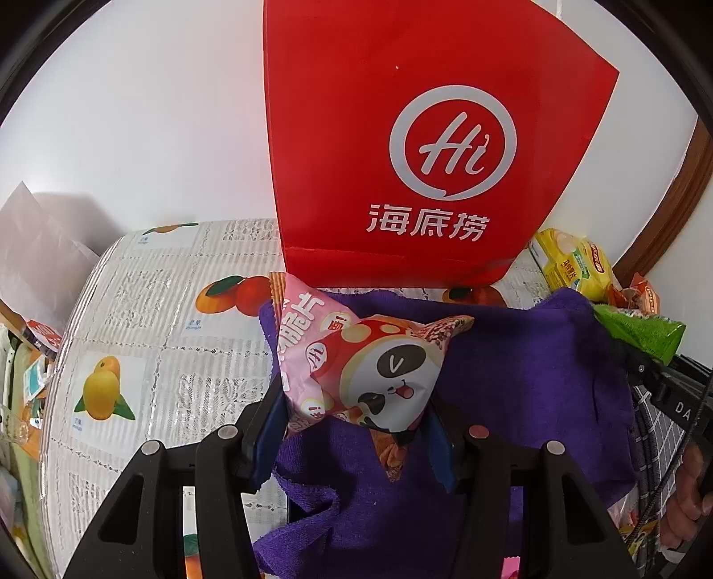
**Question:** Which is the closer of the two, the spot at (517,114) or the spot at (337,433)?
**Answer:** spot at (517,114)

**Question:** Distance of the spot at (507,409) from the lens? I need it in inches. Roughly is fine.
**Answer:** 8

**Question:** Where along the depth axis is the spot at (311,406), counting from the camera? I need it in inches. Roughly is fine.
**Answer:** 4

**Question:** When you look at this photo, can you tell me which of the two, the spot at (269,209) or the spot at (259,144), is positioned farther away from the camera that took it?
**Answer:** spot at (269,209)

